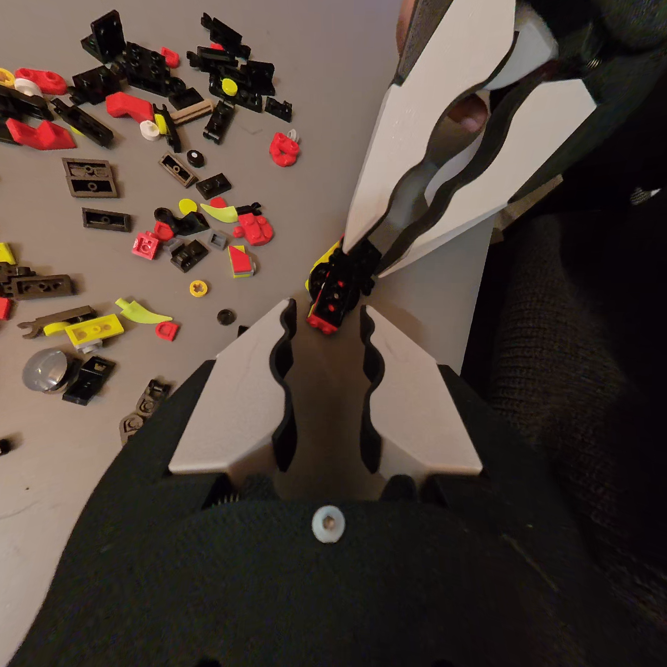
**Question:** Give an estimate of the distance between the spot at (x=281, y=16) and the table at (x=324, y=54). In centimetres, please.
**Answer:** 3.4 centimetres

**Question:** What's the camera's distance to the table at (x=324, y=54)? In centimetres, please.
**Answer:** 20.0 centimetres

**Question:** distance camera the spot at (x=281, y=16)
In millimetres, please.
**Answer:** 188 millimetres

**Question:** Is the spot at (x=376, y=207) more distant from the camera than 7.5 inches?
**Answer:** no

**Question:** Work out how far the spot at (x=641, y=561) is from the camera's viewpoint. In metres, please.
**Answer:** 0.119 metres

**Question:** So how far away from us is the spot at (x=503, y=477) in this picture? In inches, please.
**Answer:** 2.4 inches

